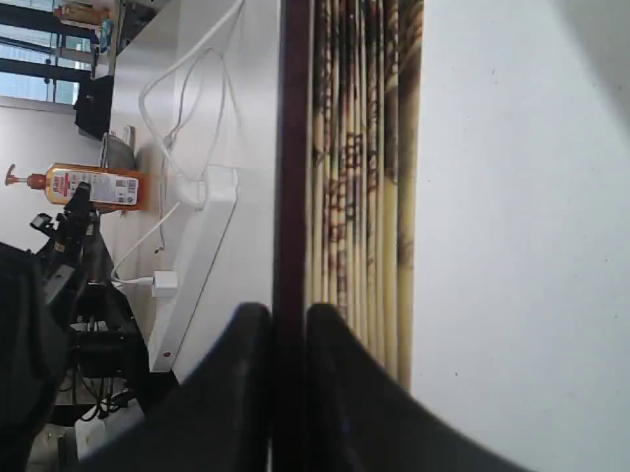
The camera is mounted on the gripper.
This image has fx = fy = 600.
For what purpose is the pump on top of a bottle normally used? Dispensing liquid
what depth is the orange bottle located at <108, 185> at 135.6 cm.
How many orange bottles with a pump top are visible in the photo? There is one orange bottle with a pump top.
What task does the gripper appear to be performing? The gripper appears to be reaching for or handling a long item with a brown and cream pattern on a white surface.
